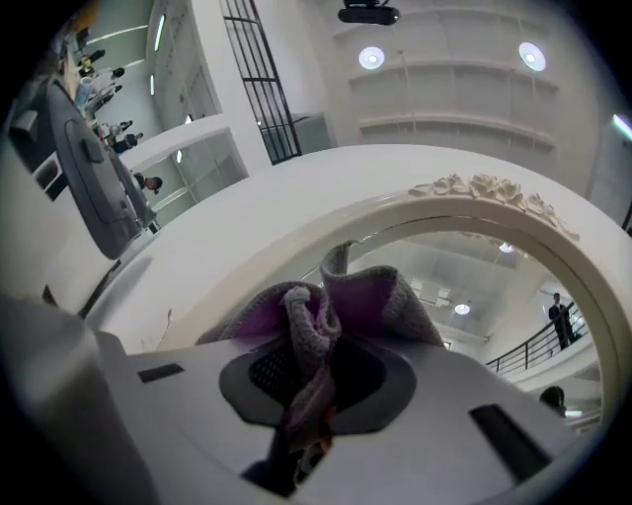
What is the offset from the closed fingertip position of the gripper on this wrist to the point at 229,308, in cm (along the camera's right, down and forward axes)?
(-7.2, -0.3, 0.7)

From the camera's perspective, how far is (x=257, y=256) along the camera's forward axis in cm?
15.9

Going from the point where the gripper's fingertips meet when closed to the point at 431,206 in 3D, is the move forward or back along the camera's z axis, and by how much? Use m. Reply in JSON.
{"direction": "forward", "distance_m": 0.081}

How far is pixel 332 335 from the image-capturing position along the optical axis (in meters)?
0.08

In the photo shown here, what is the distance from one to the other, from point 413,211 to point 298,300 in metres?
0.20

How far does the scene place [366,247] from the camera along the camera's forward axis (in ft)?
0.67

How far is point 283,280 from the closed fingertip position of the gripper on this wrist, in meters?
0.06

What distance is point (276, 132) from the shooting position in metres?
2.13

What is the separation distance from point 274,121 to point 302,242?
9.813 ft

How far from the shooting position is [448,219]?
7.54 inches

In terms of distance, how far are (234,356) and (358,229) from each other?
0.17 meters

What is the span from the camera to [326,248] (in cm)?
17.0

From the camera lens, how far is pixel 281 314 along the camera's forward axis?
0.291 feet

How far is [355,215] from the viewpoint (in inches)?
7.18

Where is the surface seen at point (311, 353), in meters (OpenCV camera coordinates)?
(-0.005, 0.059, 0.077)

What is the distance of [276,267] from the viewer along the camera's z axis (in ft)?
0.47

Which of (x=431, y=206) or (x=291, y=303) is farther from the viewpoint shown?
(x=431, y=206)

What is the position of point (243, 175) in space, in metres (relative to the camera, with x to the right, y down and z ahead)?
(-1.101, -1.099, 1.877)

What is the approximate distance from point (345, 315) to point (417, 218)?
0.19 m

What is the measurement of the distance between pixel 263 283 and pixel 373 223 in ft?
0.50

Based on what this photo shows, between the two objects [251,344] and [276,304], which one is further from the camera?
[276,304]

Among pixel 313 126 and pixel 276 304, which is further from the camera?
pixel 313 126

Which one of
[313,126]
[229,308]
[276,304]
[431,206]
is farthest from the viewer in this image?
[313,126]

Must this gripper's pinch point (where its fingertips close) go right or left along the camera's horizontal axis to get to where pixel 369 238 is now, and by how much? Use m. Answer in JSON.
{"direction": "right", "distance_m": 0.075}

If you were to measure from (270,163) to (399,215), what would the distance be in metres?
2.39

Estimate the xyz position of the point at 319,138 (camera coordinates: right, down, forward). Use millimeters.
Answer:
(-11, -2638, 3006)

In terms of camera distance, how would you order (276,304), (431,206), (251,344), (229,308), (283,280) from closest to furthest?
(251,344) < (276,304) < (229,308) < (283,280) < (431,206)
